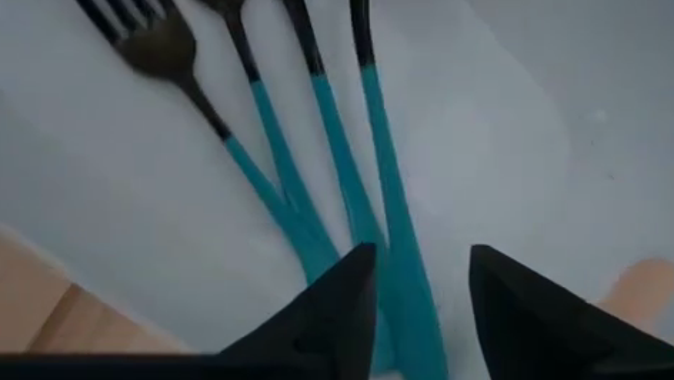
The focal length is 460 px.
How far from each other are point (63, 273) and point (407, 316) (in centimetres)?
11.5

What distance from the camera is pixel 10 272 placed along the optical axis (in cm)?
15.5

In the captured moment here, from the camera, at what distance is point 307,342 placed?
6.1 cm

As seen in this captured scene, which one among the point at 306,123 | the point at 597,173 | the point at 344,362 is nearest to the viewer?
the point at 344,362

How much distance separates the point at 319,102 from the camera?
6.14 inches

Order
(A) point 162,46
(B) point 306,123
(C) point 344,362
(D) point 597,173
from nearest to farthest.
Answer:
(C) point 344,362
(A) point 162,46
(B) point 306,123
(D) point 597,173

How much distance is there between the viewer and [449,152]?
17.2 centimetres

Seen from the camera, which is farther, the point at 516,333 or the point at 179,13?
the point at 179,13

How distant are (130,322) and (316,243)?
67 mm

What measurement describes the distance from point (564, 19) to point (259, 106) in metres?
0.123

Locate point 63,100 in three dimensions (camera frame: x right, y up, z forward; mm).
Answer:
(-83, 27, 150)

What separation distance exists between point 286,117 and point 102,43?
0.195ft

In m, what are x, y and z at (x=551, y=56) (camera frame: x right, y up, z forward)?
(0.085, 0.053, 0.174)

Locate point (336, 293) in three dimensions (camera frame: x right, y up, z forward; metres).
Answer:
(0.000, -0.017, 0.077)

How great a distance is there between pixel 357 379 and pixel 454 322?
0.113 metres

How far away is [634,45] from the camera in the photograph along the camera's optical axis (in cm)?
18.0

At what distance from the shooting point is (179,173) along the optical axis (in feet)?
0.520

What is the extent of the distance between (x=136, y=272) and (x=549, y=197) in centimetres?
15.8

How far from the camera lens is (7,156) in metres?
0.150

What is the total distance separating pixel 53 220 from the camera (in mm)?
155

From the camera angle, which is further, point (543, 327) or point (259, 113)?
point (259, 113)

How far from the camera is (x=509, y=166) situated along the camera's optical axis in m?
0.178

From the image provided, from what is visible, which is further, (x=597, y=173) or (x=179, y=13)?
(x=597, y=173)
